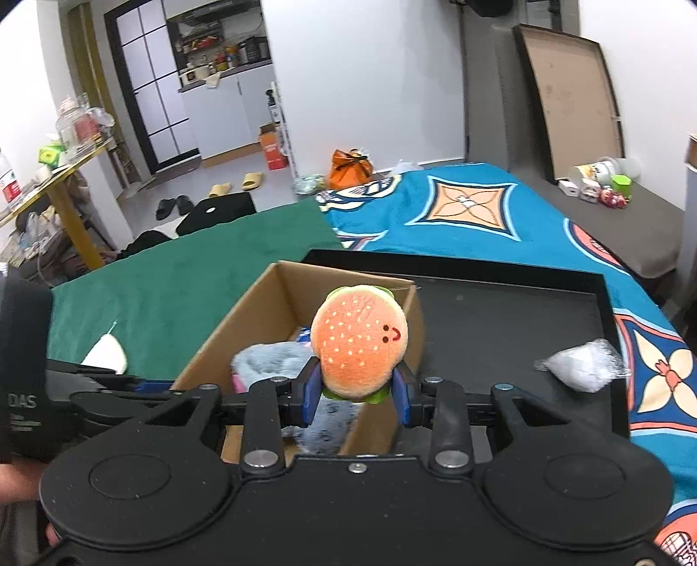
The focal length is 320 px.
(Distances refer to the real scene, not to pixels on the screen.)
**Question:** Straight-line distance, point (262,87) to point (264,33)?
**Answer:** 639 mm.

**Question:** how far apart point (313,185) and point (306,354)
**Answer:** 1251 mm.

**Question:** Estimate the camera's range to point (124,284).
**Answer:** 539 mm.

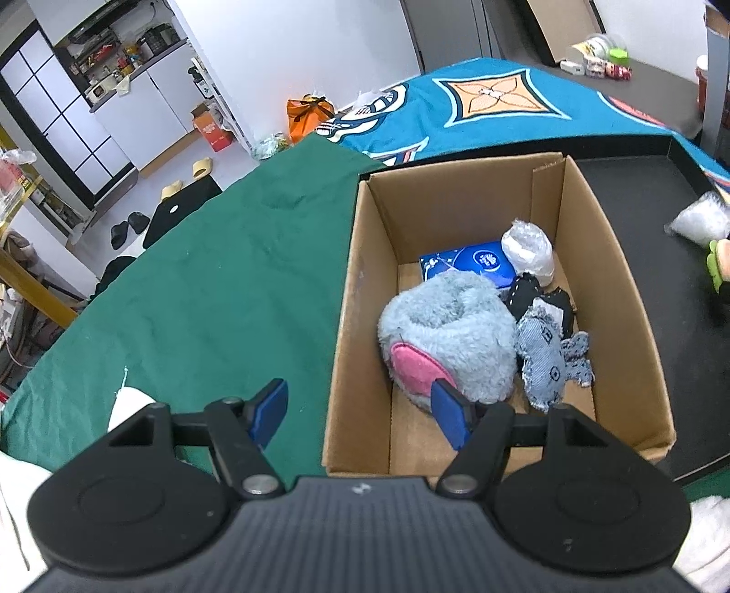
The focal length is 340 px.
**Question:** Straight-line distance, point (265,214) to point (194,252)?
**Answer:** 120 mm.

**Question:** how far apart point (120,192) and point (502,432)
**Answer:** 3041 mm.

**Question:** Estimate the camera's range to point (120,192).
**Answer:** 2168 mm.

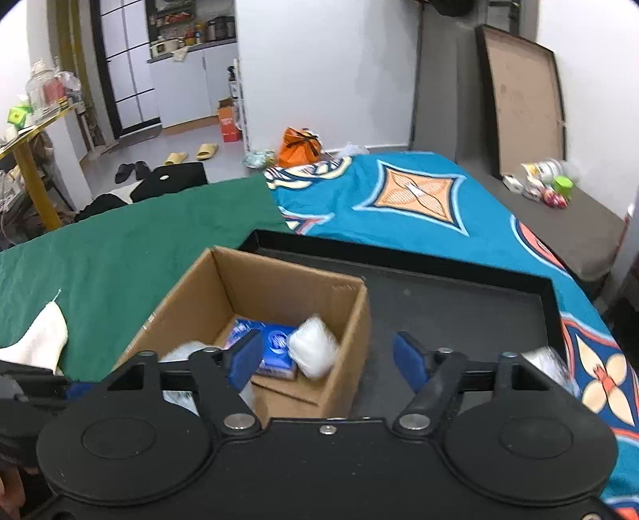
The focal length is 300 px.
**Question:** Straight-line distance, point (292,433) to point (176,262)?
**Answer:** 413 mm.

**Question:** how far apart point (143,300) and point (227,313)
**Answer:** 154 mm.

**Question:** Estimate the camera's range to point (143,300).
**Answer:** 351 mm.

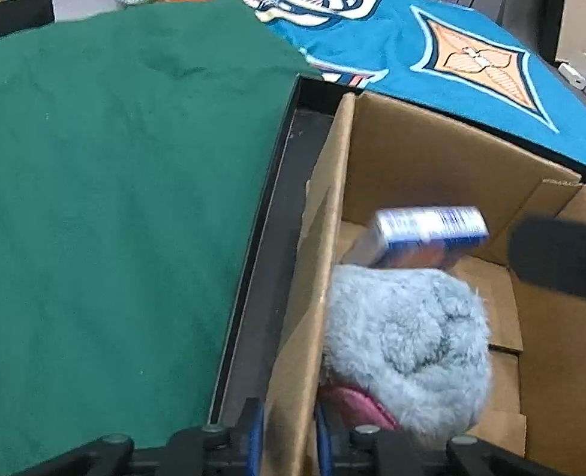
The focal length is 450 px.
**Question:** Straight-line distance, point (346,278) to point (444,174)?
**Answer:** 104 mm.

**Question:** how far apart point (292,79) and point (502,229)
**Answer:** 230 mm.

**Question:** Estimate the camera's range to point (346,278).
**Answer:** 181 mm.

